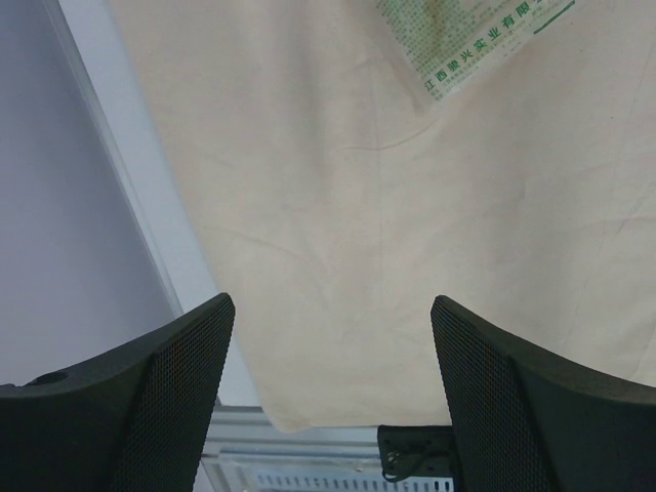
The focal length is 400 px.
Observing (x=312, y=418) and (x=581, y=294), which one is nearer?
(x=581, y=294)

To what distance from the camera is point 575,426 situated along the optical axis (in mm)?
61

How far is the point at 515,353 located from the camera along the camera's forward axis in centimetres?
9.1

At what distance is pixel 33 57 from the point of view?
0.887ft

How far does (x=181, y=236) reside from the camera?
323 mm

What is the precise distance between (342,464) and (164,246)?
29.5cm

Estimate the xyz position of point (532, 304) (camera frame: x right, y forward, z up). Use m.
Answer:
(0.150, 0.302, -0.043)

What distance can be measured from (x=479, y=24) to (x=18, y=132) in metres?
0.294

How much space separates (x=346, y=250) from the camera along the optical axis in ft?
0.995

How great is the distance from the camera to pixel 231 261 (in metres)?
0.324

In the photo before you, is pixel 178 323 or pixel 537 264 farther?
pixel 537 264

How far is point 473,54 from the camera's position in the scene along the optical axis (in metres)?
0.204

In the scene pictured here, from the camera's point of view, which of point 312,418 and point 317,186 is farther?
point 312,418

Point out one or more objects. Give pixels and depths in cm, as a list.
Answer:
- packet (472, 46): 20.3 cm

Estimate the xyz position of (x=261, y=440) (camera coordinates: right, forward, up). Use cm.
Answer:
(-8.0, 43.3, -20.8)

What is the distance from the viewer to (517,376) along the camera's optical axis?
0.265 ft

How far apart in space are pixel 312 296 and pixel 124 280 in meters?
0.167

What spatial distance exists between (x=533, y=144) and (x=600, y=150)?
0.040 m
